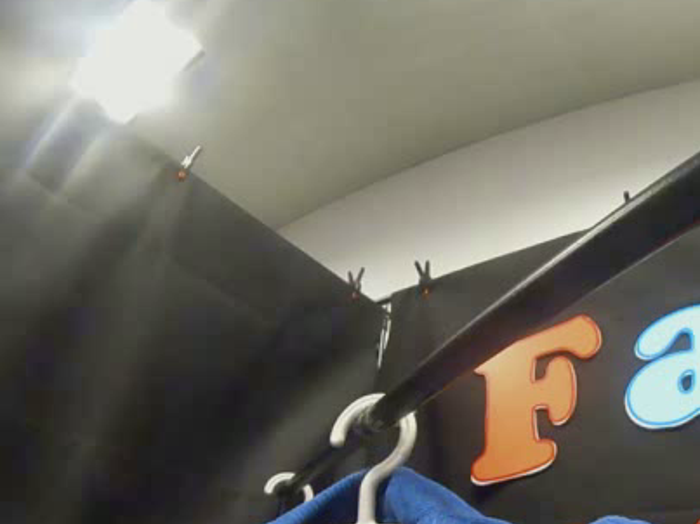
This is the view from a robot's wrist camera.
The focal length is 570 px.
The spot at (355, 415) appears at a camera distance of 0.36 m.
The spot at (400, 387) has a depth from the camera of 0.29 m.
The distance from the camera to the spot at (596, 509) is 0.71 m.
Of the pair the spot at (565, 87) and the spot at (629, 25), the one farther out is the spot at (565, 87).
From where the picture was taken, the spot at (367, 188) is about 2.62 m away.
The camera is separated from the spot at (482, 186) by 1.96 m.
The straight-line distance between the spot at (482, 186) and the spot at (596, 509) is 1.46 m.
